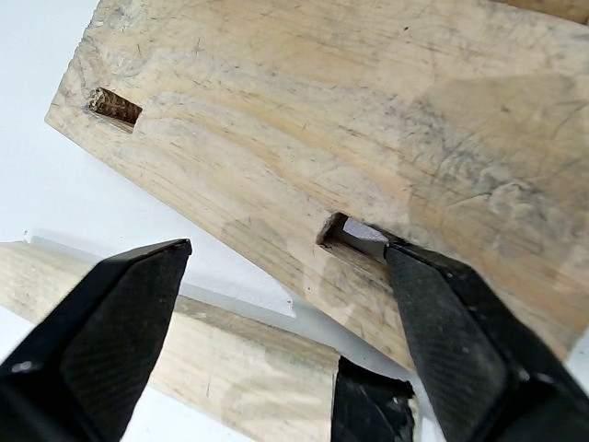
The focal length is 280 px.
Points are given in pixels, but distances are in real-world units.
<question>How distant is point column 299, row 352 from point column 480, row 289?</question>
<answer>Just about 7.3 centimeters.</answer>
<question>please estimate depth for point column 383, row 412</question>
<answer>Close to 10.0 centimeters.</answer>
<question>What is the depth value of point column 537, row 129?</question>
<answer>About 8.2 centimeters.</answer>
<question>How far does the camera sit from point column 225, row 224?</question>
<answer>I'd estimate 11.9 centimeters.</answer>
